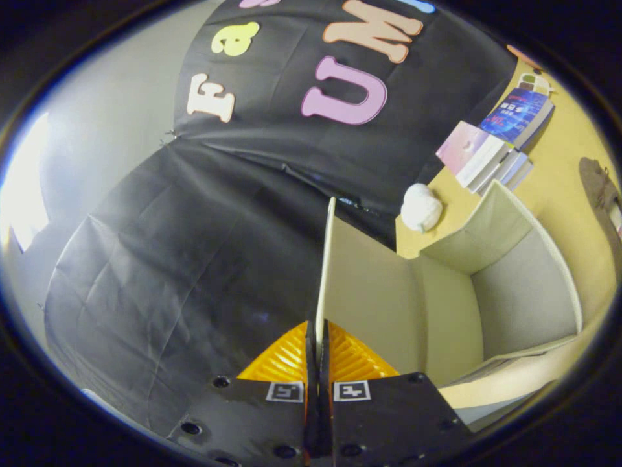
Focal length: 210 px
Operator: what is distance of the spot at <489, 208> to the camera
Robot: ~23.2 cm
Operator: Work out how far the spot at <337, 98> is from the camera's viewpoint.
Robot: ~65.6 cm
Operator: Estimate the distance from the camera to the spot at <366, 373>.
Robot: ~7.6 cm
